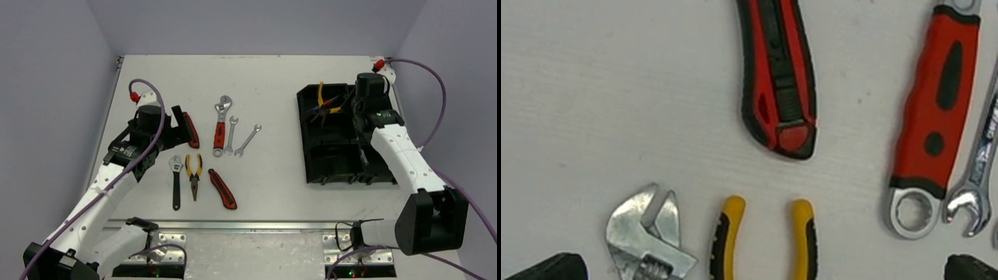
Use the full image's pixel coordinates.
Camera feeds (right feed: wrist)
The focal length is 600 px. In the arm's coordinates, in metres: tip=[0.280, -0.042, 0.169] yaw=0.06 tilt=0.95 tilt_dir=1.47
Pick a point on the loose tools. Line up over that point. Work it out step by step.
Loose tools: at (767, 25)
Where the gripper would land: (705, 246)
Error right in the picture ≈ 0.030 m
Error up in the picture ≈ 0.115 m
Picture right, in the arm's axes = (cos(yaw), sin(yaw)) = (cos(0.06), sin(0.06)) = (0.998, 0.060)
Picture up, in the arm's axes = (-sin(yaw), cos(yaw)) = (-0.060, 0.998)
Move = error right × picture right + error up × picture up = 0.030 × (0.998, 0.060) + 0.115 × (-0.060, 0.998) = (0.023, 0.117) m
Target = tip + move = (0.280, -0.042) + (0.023, 0.117) = (0.303, 0.075) m
Distance to move = √(0.023² + 0.117²) = 0.119 m
Already lined up (within 0.02 m)? 0.119 ≥ 0.02, so no
